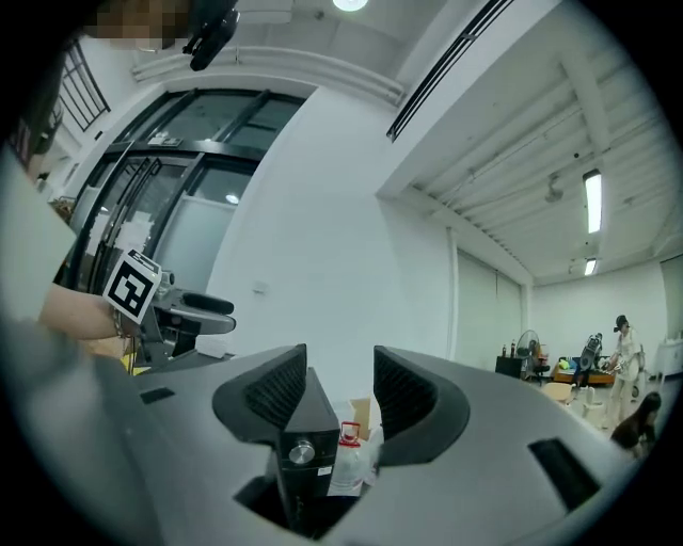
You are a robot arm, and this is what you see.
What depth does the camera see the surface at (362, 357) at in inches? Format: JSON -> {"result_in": 46.7}
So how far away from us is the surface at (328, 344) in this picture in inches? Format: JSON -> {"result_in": 44.6}
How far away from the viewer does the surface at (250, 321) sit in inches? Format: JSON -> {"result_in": 39.5}
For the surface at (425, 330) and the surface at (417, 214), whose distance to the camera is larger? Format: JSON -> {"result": "surface at (417, 214)"}
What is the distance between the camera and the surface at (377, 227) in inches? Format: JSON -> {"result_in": 58.8}
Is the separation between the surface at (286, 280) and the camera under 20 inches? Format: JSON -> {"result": false}
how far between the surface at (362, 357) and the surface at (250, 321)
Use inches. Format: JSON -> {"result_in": 35.1}
